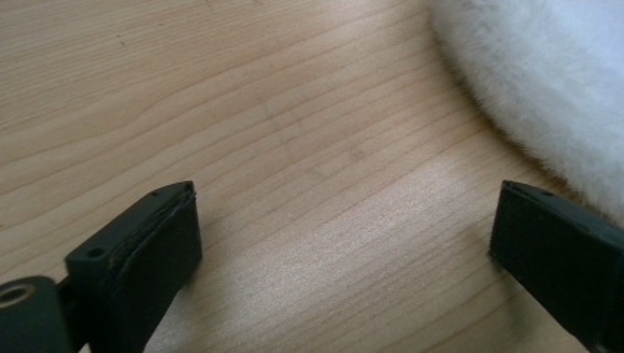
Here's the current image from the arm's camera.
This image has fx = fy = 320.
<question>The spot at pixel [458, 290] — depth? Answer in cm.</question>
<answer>roughly 10.5 cm</answer>
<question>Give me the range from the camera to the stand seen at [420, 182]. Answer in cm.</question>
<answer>stand not found</answer>
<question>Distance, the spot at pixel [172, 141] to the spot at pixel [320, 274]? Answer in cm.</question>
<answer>roughly 7.5 cm</answer>
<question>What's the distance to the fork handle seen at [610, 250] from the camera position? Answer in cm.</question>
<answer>not in the image</answer>
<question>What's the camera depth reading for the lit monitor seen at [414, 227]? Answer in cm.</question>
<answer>no lit monitor in this image</answer>
